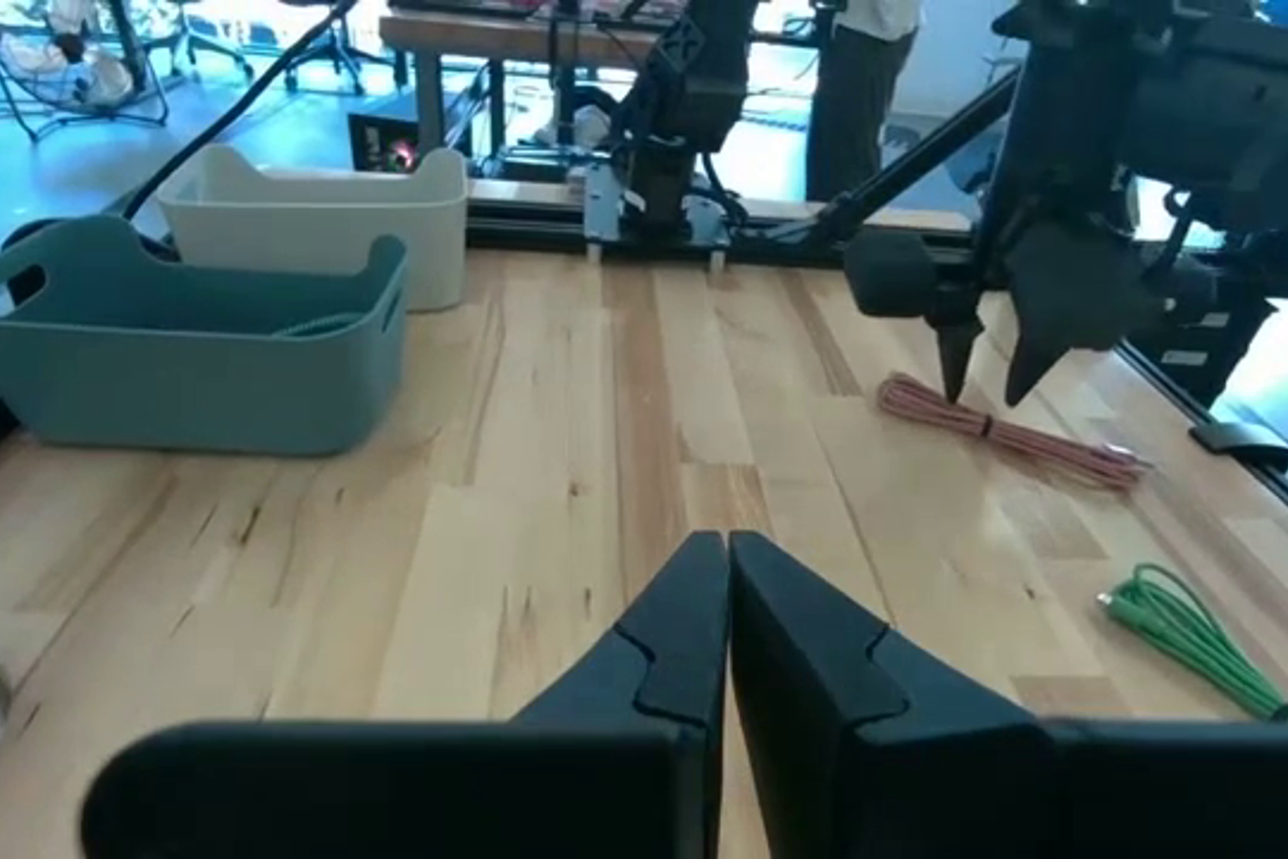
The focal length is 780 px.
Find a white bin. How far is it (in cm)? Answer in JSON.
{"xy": [254, 218], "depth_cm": 48.2}
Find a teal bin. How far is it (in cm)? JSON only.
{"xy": [158, 354], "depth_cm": 36.0}
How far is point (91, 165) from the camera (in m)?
3.02
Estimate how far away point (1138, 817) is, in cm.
3.6
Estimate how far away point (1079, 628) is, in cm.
36.5
